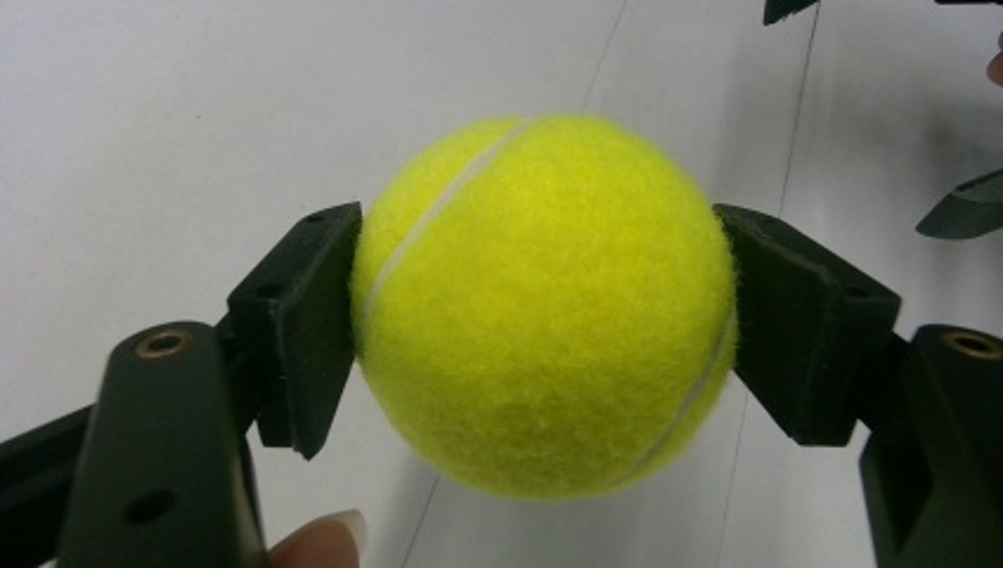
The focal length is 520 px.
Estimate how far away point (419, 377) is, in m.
0.08
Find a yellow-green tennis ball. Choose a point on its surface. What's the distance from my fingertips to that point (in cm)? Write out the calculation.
Where the fingertips would meet: at (524, 262), depth ≈ 10.8 cm
Yellow-green tennis ball: at (545, 278), depth ≈ 7.4 cm
Ahead = object depth − fingertip depth = 7.4 − 10.8 = -3.4 cm
Right of the fingertips ≈ 0.2 cm
Down from the fingertips ≈ 0.4 cm
Distance = √(ahead² + right² + down²) = √((-3.4)² + 0.2² + 0.4²) = 3.4 cm
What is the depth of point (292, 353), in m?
0.07
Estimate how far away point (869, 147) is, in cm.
23.5
